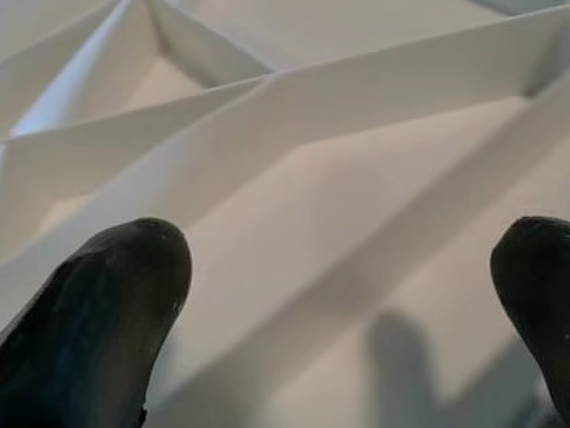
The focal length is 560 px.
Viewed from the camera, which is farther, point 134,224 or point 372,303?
point 372,303

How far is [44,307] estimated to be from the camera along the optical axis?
0.067 meters

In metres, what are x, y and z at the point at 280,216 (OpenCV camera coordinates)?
(-0.002, 0.000, 0.170)

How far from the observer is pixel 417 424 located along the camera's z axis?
0.431 feet

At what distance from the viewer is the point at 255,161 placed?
180 mm

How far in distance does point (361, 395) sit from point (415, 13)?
0.492 feet

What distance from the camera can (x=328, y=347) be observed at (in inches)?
5.73

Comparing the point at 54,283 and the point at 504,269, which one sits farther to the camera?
the point at 504,269

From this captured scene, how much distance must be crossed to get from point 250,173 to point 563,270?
0.374 feet

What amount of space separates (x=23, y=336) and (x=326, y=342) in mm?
94

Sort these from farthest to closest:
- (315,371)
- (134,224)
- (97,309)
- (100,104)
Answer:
(100,104) → (315,371) → (134,224) → (97,309)

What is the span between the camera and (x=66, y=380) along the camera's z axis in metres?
0.062

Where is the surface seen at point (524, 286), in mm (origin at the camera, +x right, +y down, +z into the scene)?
(40, 12, 93)

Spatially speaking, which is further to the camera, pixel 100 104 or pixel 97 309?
pixel 100 104

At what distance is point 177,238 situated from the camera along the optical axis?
0.326ft

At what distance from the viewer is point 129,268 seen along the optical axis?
7.9 centimetres

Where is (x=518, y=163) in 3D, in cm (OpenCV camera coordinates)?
(6.9, -1.5, 16.3)

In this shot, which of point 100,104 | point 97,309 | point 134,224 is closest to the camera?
point 97,309

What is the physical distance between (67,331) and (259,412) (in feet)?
0.281

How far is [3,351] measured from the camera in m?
0.062

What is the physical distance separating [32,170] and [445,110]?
13.6cm

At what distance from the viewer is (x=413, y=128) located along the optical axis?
18.3cm

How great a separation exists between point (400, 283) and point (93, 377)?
0.101 meters
